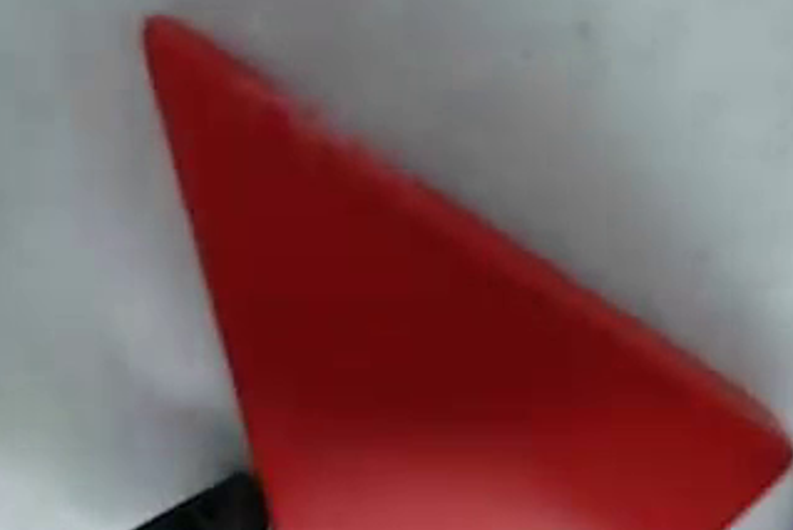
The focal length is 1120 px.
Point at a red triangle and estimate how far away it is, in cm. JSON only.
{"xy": [443, 404], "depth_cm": 10.9}
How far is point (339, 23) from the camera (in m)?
0.10
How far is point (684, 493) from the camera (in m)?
0.11
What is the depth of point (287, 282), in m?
0.10
